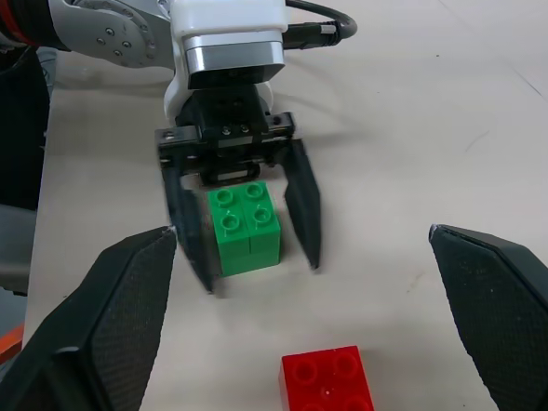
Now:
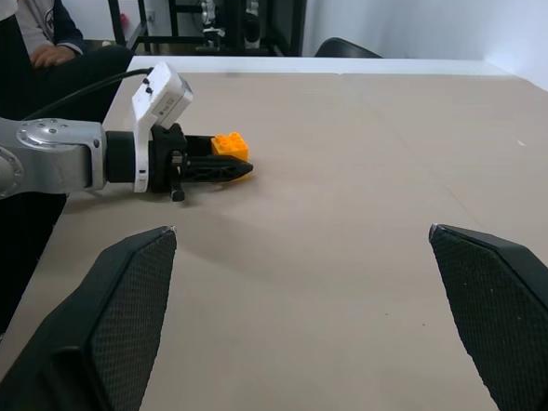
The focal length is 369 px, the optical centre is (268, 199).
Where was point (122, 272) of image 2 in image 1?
on the gripper
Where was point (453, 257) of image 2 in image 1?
on the gripper
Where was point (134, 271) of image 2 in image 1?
on the gripper
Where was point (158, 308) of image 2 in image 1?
on the gripper
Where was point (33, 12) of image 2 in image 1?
out of view
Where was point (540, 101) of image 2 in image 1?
out of view
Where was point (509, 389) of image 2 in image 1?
on the gripper
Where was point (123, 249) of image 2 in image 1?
on the gripper
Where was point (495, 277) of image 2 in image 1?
on the gripper
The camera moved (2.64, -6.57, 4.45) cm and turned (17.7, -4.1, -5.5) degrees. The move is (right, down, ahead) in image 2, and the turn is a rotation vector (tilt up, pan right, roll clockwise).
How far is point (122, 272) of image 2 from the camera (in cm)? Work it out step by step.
Match in image 1: it moves with the camera, so can't triangulate
Depth ≈ 7.0 cm
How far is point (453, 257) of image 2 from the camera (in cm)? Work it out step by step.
Match in image 1: it moves with the camera, so can't triangulate
Depth ≈ 8.8 cm
